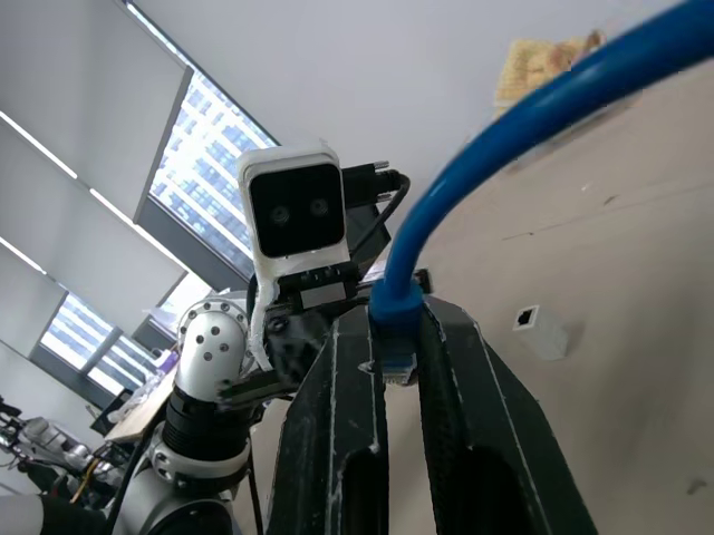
i need the depth for the surface at (551, 205)
Answer: 0.428 m
Need to know the nearer one: the surface at (427, 302) or the surface at (572, 192).
Answer: the surface at (427, 302)
Compute the depth of the surface at (688, 211) in camera coordinates.
Answer: 0.283 m
Work out how far the surface at (482, 356) is from the camera's viewpoint.
Answer: 0.071 m
